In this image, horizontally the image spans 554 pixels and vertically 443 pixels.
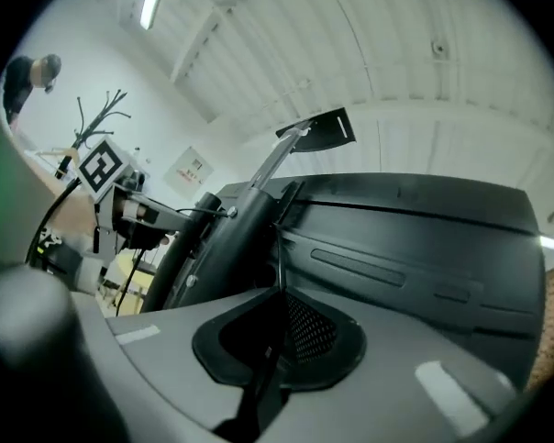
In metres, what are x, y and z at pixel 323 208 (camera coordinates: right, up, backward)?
(0.091, 0.025, -0.262)

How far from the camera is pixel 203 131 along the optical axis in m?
1.69

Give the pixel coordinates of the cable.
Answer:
[281,272]

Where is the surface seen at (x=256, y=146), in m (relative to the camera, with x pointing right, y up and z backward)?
(-0.321, 1.147, -1.947)

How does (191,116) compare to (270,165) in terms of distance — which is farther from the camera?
(191,116)

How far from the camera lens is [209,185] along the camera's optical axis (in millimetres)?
1908

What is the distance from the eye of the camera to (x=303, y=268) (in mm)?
128

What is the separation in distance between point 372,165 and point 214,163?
2.17 metres

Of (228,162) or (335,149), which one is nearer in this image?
(335,149)

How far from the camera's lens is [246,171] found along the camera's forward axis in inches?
92.34

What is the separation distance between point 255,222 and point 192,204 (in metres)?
2.00

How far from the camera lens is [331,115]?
295 millimetres

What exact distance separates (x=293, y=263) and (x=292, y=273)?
0.01 m

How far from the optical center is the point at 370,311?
0.200 ft

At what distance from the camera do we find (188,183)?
1.68 metres

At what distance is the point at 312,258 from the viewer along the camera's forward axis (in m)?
0.13

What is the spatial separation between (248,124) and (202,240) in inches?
84.90

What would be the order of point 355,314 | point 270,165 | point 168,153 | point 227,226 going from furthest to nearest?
point 168,153 → point 270,165 → point 227,226 → point 355,314
